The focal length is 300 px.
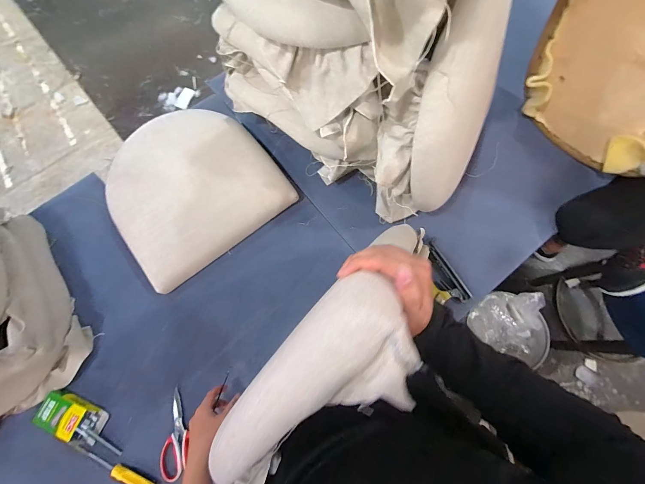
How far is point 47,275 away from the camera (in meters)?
0.803

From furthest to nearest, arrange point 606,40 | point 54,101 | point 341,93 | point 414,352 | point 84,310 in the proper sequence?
point 54,101 → point 84,310 → point 606,40 → point 341,93 → point 414,352

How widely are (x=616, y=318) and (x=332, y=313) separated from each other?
48.90 inches

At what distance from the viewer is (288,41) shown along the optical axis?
0.521m

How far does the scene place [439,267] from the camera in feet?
2.561

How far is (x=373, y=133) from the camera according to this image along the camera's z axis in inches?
24.58

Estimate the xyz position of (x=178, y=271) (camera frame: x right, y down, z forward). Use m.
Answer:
(-0.389, 0.080, 0.811)

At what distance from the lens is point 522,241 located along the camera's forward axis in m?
0.814

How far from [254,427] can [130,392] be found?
0.639 meters

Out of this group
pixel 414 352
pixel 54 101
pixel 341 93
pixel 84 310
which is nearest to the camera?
pixel 414 352

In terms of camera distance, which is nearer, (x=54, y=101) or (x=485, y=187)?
(x=485, y=187)

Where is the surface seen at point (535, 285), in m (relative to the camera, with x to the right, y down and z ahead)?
(1.069, 0.218, 1.504)

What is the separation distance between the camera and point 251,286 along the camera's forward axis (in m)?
0.824

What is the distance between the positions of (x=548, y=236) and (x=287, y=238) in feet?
2.340

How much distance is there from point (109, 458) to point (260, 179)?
2.573ft

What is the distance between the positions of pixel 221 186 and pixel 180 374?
501mm

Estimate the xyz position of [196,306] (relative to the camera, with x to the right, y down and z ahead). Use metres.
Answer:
(-0.345, 0.175, 0.817)

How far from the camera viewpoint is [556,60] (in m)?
0.780

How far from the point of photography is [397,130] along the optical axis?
1.881 feet

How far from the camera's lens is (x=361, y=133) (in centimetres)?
61.5

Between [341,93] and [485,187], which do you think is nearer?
[341,93]

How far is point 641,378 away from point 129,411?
1.997 meters
